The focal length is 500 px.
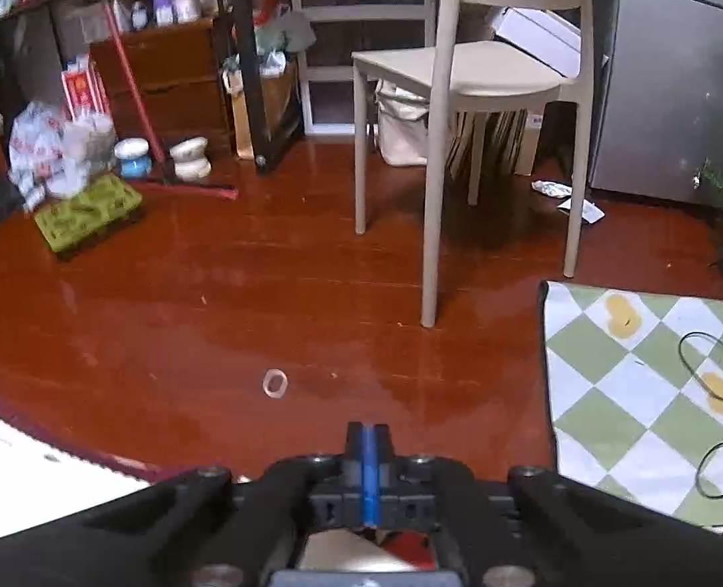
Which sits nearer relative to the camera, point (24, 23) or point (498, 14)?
point (498, 14)

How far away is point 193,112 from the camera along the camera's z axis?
1444mm

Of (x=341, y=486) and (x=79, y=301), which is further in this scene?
(x=79, y=301)

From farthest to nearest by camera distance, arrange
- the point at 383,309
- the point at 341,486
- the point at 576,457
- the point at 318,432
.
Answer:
the point at 383,309
the point at 318,432
the point at 576,457
the point at 341,486

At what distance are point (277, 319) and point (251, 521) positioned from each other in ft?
2.95

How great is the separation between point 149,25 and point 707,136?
168.5 cm

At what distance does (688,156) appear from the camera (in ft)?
3.61

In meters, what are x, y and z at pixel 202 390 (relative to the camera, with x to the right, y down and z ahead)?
(-0.280, 0.169, 0.828)

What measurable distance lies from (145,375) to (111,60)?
113.0 cm

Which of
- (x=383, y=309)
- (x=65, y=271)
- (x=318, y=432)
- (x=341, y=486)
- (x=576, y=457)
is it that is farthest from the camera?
(x=65, y=271)

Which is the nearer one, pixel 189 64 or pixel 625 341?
pixel 625 341

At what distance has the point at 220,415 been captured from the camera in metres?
0.78

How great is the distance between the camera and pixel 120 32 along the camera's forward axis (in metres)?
1.31

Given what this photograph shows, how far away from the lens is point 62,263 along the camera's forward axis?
1.16m

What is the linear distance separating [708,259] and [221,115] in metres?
1.46

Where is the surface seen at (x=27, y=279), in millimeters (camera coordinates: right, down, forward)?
(-902, -46, 1116)

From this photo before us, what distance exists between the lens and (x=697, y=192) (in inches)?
44.82

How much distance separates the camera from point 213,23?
129.9 cm

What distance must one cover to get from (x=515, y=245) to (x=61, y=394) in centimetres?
102.2

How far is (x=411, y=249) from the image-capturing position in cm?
111.3

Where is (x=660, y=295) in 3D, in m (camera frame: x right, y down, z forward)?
(0.642, -0.002, 0.924)

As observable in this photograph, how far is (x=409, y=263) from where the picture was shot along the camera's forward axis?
3.519 ft

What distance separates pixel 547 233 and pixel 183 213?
0.96m
